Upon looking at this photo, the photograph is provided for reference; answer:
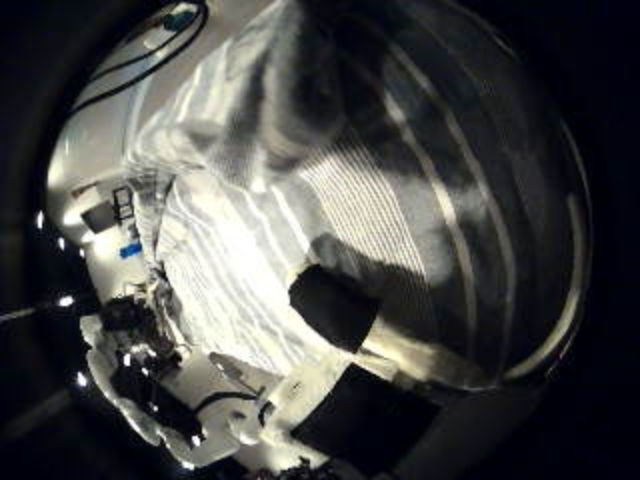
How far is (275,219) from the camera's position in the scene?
0.068 m

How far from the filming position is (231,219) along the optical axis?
7.9 cm

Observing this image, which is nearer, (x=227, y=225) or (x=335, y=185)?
(x=335, y=185)

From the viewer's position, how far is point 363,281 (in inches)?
2.39

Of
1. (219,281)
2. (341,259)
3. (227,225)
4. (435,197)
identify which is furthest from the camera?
(219,281)

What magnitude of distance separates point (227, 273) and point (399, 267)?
0.359ft

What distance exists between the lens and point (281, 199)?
2.55 inches

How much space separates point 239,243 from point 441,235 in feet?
0.318

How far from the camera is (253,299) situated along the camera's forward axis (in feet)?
0.318

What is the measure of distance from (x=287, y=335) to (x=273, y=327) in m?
0.012

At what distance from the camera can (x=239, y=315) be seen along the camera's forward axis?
118mm

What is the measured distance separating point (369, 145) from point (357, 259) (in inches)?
1.67

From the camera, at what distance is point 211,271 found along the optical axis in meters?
0.113

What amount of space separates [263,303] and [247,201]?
0.218 ft

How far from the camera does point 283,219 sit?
6.7cm

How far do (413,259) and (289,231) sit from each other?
0.171ft

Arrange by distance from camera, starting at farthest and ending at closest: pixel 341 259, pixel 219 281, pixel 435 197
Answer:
pixel 219 281
pixel 341 259
pixel 435 197

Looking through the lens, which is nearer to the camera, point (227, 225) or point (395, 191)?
point (395, 191)

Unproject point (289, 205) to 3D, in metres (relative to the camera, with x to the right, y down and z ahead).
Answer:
(-0.011, -0.014, 0.064)

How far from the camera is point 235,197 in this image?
0.073 m

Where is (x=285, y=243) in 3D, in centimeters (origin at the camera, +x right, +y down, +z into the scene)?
(-1.4, 0.3, 7.0)

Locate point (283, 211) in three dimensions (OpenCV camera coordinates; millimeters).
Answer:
(-14, -11, 66)
